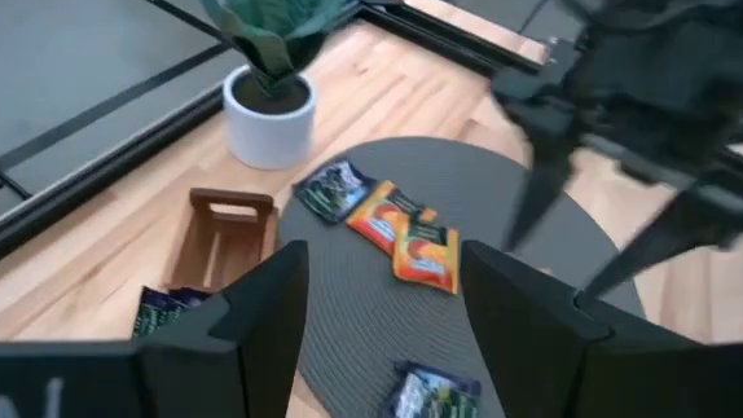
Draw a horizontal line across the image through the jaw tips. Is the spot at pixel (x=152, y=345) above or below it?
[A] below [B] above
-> A
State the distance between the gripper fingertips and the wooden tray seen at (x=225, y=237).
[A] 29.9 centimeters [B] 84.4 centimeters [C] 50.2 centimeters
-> A
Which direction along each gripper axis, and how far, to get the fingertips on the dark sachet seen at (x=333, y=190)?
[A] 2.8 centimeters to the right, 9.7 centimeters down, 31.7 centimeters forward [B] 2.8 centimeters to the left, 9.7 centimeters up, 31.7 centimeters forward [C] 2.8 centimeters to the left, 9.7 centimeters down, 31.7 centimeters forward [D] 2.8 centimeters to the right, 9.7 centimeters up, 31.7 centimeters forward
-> C
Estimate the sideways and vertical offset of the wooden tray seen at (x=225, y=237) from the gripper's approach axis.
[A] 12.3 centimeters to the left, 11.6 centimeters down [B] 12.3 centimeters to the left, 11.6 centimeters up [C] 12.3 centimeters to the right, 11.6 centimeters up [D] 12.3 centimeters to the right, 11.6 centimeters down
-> A
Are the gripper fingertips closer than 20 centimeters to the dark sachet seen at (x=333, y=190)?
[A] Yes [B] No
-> B
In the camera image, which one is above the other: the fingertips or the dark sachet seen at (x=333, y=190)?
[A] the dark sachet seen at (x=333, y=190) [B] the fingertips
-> A
